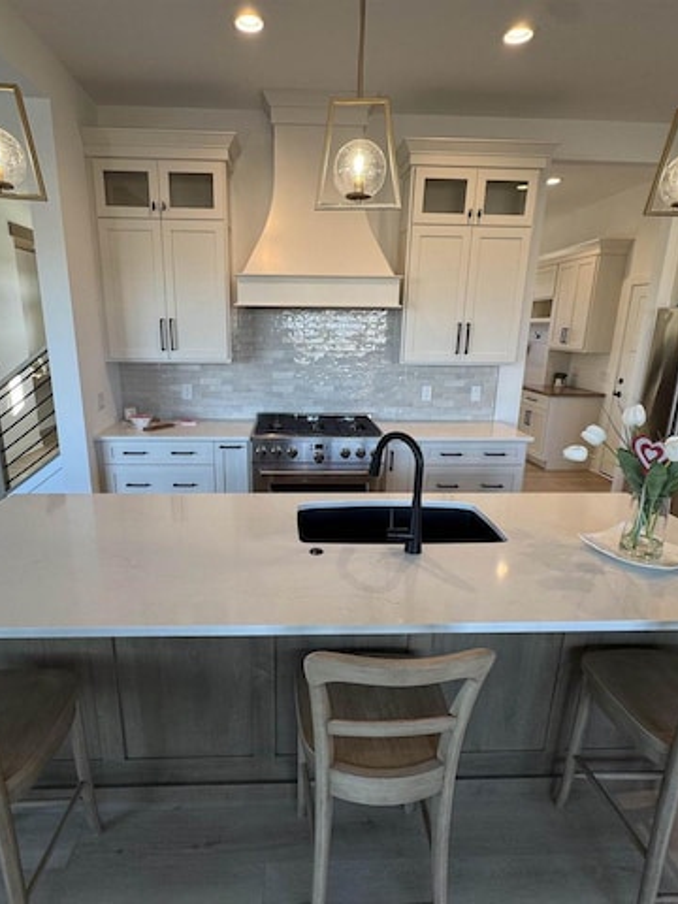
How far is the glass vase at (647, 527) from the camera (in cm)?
154.8
